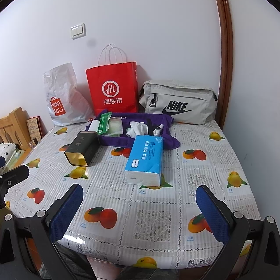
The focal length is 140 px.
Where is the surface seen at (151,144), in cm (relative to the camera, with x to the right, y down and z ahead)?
(3.3, 1.3, 39.4)

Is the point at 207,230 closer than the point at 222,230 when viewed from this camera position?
No

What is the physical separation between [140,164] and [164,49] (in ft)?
1.98

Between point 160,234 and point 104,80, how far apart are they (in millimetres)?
633

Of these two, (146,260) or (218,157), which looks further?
(218,157)

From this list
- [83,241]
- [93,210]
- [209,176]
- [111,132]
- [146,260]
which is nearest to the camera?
[146,260]

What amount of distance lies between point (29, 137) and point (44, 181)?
808mm

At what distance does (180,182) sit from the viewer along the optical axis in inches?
13.51

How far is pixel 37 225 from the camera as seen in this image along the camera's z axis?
0.05 meters

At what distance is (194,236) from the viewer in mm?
218

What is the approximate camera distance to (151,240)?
22.2cm

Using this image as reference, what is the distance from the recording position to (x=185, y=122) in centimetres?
60.7

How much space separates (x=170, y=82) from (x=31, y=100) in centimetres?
98.7

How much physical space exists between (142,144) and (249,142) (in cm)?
50.7

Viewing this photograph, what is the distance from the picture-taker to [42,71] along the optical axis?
0.64 metres

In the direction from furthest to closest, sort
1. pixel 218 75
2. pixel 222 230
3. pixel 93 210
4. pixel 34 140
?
pixel 34 140 > pixel 218 75 > pixel 93 210 > pixel 222 230

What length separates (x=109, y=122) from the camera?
53.6 cm

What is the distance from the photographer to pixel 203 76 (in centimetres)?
64.2

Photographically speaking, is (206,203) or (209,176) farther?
(209,176)

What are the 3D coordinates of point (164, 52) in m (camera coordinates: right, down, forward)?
(0.129, -0.461, 0.588)

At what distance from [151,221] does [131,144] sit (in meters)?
0.28

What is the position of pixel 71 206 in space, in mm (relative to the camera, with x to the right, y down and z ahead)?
(-51, 48, 81)

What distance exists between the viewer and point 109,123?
0.53 m
